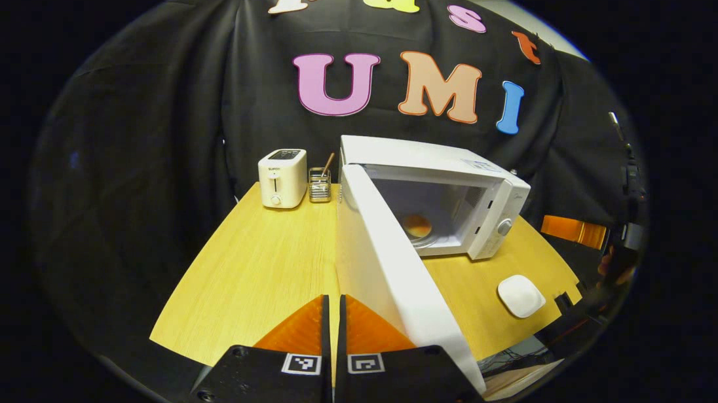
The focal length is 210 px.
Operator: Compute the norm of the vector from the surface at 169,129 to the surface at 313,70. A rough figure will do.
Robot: 55 cm.
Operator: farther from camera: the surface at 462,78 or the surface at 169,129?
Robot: The surface at 462,78.
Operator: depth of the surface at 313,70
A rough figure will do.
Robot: 63 cm.
